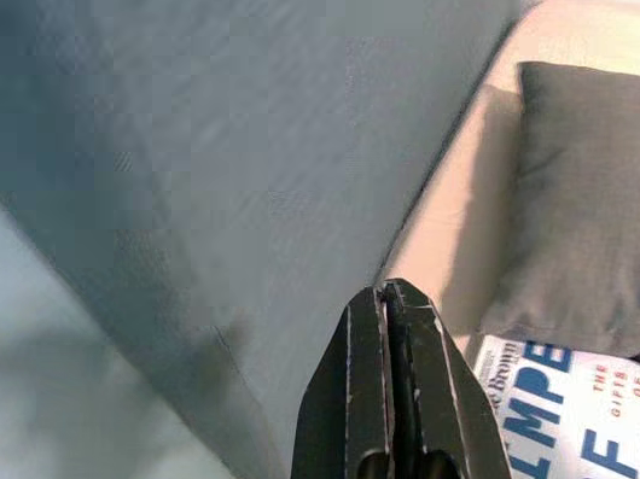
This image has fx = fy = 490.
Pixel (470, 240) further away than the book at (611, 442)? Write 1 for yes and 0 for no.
1
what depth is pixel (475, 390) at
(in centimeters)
Approx. 7 cm.
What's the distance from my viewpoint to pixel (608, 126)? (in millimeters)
Approx. 460 mm.
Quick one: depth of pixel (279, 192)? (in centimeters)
Approx. 22 cm.
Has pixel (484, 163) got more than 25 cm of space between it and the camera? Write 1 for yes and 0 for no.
1
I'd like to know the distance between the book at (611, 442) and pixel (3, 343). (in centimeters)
Approx. 42 cm.
